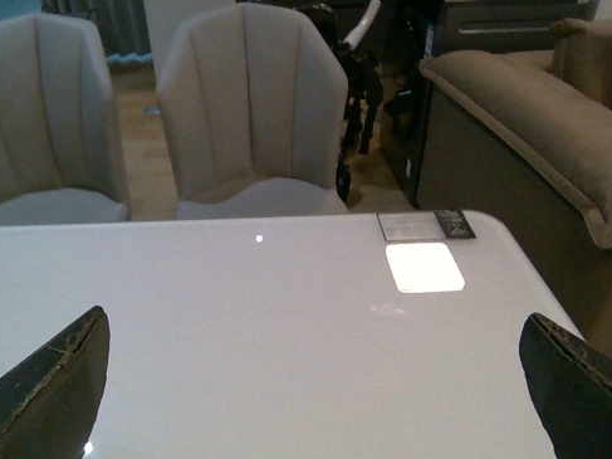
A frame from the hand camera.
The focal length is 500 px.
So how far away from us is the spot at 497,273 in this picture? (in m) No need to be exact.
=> 0.71
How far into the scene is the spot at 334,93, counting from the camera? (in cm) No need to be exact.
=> 114
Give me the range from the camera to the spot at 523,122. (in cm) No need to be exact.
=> 129
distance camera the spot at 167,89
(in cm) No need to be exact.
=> 107
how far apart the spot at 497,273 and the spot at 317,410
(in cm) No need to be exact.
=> 34
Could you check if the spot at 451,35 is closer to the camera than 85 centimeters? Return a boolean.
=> false
